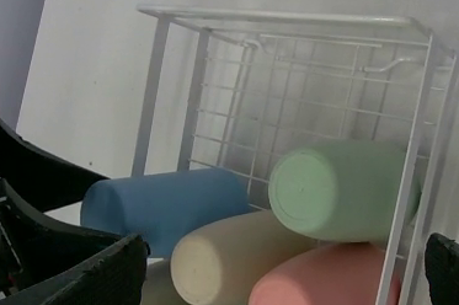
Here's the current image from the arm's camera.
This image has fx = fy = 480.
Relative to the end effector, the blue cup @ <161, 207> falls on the left.
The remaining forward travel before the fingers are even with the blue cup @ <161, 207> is 14.8 centimeters.
